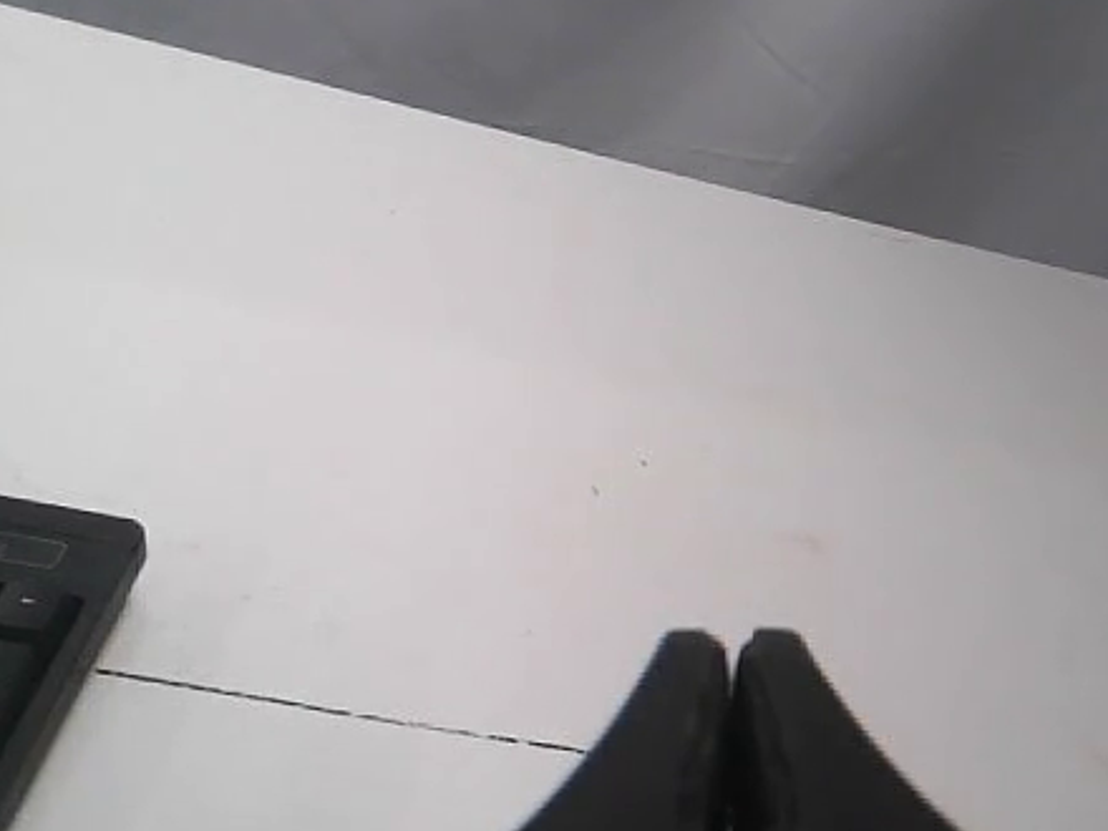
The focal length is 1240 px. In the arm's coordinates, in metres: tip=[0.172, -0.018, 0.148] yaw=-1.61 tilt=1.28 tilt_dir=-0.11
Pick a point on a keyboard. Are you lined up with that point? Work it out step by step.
Keyboard: pixel (16, 582)
Going straight down, the gripper lands: below the image
Gap right in the image ≈ -0.131 m
Gap up in the image ≈ 0.142 m
Image right, in the arm's axes = (cos(yaw), sin(yaw)) = (cos(-1.61), sin(-1.61)) = (-0.039, -0.999)
Image up, in the arm's axes = (-sin(yaw), cos(yaw)) = (0.999, -0.039)
Move = gap right × image right + gap up × image up = -0.131 × (-0.039, -0.999) + 0.142 × (0.999, -0.039) = (0.147, 0.125) m
New position = tip + move = (0.172, -0.018) + (0.147, 0.125) = (0.319, 0.107) m
Distance to move = √(0.147² + 0.125²) = 0.193 m
Lined up (within 0.02 m)? 0.193 ≥ 0.02, so no
